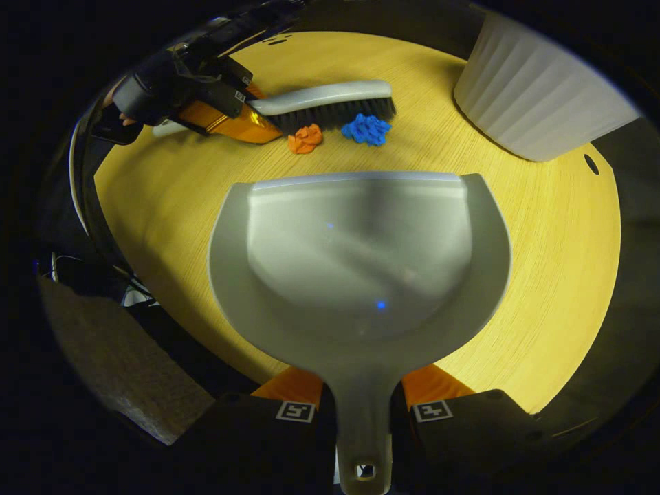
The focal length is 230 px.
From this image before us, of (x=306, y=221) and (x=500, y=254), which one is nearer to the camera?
(x=500, y=254)

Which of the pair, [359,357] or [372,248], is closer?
[359,357]

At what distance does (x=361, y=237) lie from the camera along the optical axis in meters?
0.169

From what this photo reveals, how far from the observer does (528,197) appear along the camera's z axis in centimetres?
17.5

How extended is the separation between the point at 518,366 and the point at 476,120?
347mm

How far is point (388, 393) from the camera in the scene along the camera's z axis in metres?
0.079

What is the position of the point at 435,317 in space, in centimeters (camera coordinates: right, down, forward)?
(7.2, 5.6, 13.2)

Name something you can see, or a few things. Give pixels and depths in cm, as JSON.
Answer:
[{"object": "dustpan", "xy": [360, 265], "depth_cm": 16.4}, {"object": "yellow desktop", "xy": [538, 275], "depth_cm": 16.1}, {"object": "orange paper ball", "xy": [304, 138], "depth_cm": 20.5}, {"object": "blue paper ball", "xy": [366, 129], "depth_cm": 20.0}]

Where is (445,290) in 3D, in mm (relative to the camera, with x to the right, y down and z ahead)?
(83, 35, 141)

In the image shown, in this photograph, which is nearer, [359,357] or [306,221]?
[359,357]

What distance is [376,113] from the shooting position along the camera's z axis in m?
0.191

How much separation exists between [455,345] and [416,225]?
0.349 feet

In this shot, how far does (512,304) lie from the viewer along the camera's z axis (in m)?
0.164

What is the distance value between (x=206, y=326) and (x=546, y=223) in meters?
0.422

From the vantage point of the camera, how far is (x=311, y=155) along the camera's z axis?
0.215 m

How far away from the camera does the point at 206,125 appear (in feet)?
0.531

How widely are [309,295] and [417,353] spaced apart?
0.295 feet

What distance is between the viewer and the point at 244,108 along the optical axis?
15.9 cm
